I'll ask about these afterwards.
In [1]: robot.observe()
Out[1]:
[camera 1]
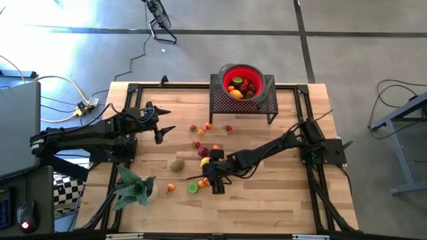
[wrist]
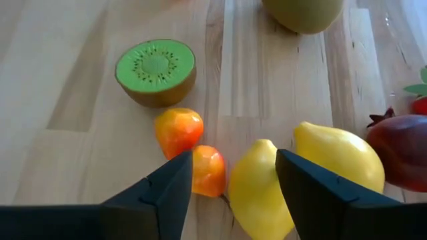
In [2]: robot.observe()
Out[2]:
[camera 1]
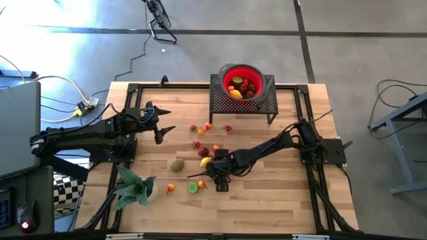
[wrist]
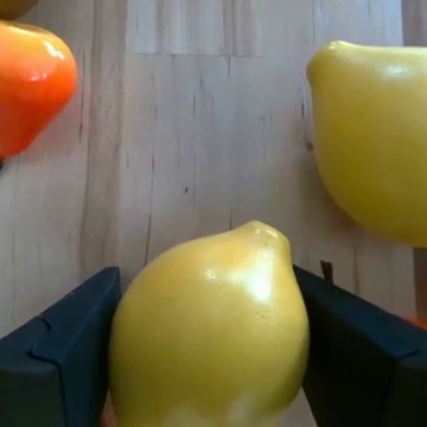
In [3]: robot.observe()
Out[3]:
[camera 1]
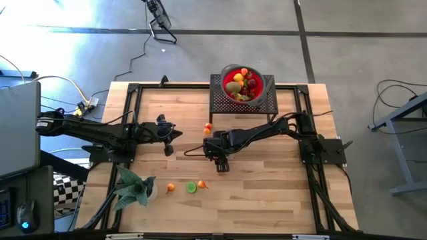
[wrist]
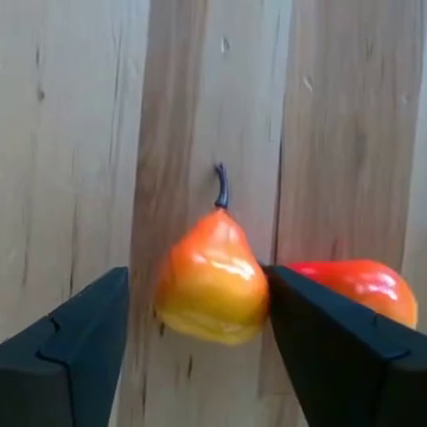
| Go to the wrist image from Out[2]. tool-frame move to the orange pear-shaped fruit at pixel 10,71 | 4.7 centimeters to the left, 5.5 centimeters up, 0.2 centimeters back |
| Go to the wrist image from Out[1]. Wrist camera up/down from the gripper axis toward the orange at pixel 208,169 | down |
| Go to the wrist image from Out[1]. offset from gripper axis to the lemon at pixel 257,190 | 1.1 centimeters to the right, 2.0 centimeters down |
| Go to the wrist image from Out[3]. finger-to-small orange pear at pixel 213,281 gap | 1.7 centimeters |
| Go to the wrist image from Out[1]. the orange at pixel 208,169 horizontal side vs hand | left |
